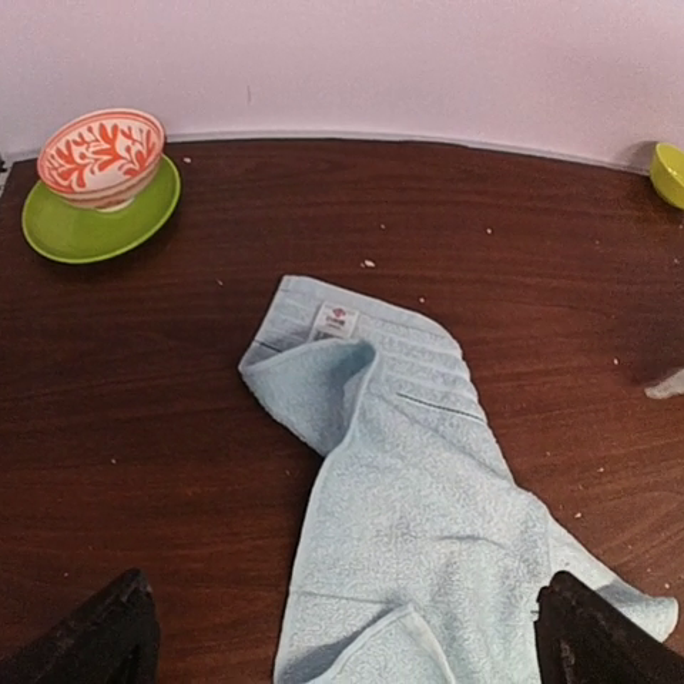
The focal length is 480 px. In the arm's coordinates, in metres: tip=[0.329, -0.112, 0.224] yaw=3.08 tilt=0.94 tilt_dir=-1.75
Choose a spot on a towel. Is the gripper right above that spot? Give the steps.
Towel: at (426, 555)
Going straight down, the gripper lands at: (295, 601)
Gap right in the image ≈ 0.086 m
Gap up in the image ≈ 0.031 m
Image right, in the arm's axes = (cos(yaw), sin(yaw)) = (cos(3.08), sin(3.08)) = (-0.998, 0.062)
Image up, in the arm's axes = (-sin(yaw), cos(yaw)) = (-0.062, -0.998)
Move = gap right × image right + gap up × image up = 0.086 × (-0.998, 0.062) + 0.031 × (-0.062, -0.998) = (-0.088, -0.026) m
Target = tip + move = (0.329, -0.112) + (-0.088, -0.026) = (0.241, -0.138) m
Length of the move = √((-0.088)² + (-0.026)²) = 0.092 m
Lined up (within 0.02 m)? 0.092 ≥ 0.02, so no
